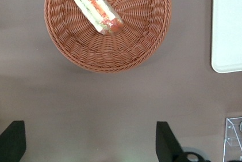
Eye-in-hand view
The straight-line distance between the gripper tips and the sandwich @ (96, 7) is 33.1 cm.
